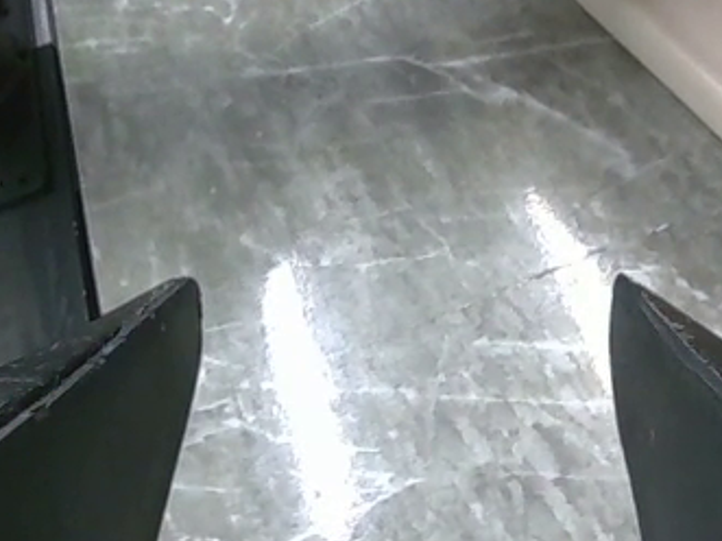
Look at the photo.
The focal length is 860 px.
How far does the point at (x=140, y=241) lie from the point of view of this shot? (in centimeters) -> 52.1
How far does the camera sit from the point at (x=590, y=450)? (in centimeters) -> 41.6
The point at (x=528, y=518) further away than the point at (x=262, y=123)? Reply YES or NO. -> NO.
